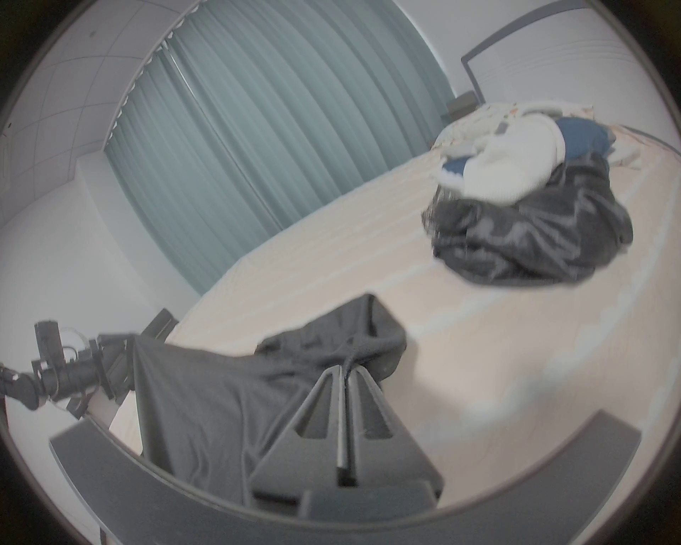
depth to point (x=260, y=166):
125.6 centimetres.
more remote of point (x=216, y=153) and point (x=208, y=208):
Point (x=208, y=208).
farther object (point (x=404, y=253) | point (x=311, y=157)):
Point (x=311, y=157).
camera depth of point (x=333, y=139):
113.1 centimetres.
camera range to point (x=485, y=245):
12.4 centimetres.
